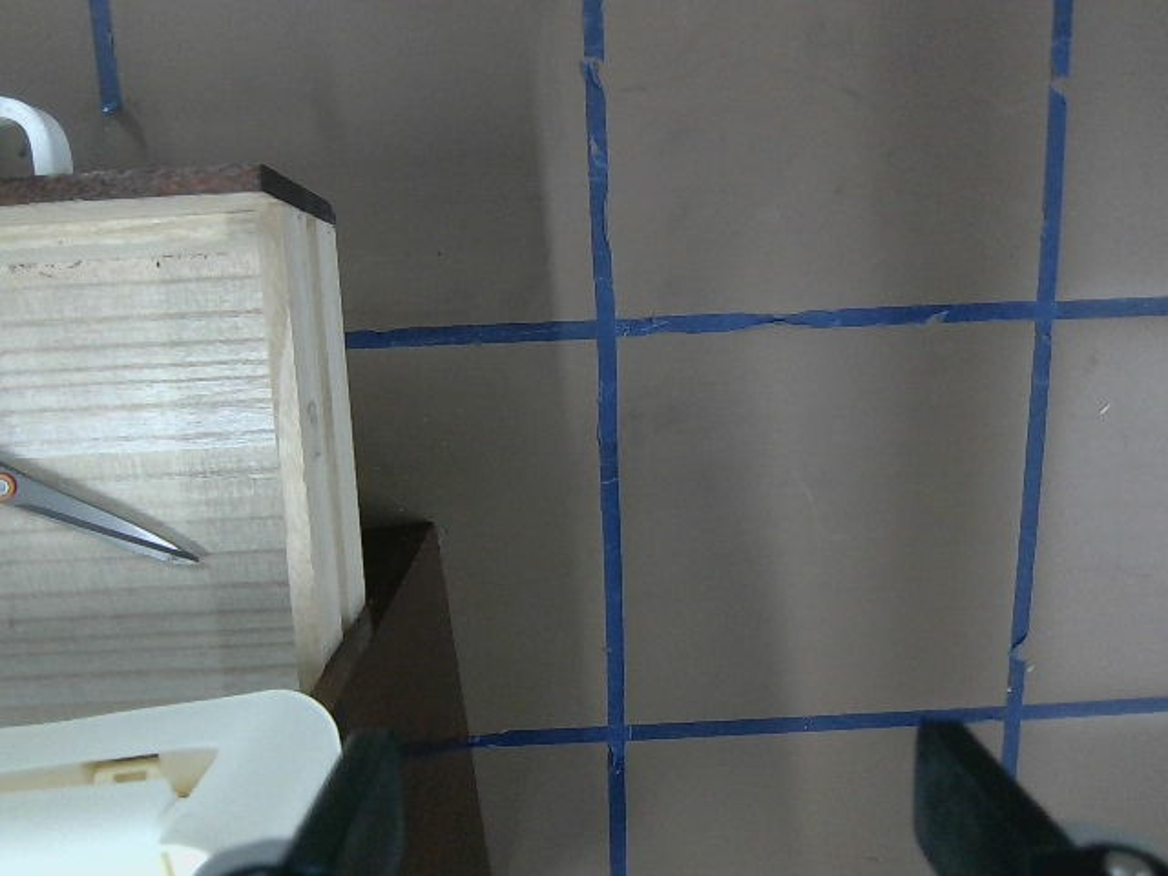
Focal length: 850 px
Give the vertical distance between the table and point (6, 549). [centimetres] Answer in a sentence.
Its height is 12.1 centimetres.
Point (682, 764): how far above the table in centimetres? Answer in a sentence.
Its height is 0.0 centimetres.
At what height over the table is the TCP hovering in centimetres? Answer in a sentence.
The drop is 31.3 centimetres.
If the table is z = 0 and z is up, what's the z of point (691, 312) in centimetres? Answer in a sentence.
It's 0.0 centimetres up.
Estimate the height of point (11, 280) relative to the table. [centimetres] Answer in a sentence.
Its height is 11.2 centimetres.
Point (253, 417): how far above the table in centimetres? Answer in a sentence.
It's 11.8 centimetres up.
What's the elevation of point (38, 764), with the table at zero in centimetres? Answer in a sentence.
It's 23.8 centimetres up.
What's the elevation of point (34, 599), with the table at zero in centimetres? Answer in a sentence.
Its height is 12.3 centimetres.
